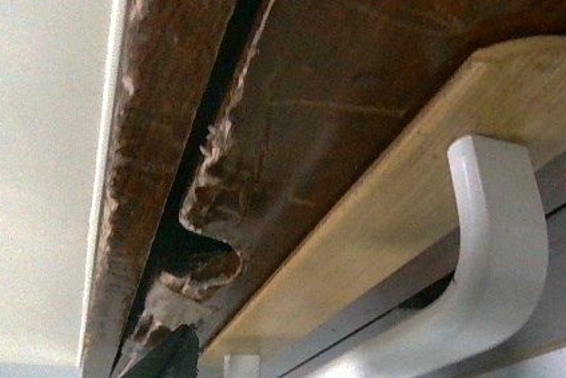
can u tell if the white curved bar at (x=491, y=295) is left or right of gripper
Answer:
Looks like right.
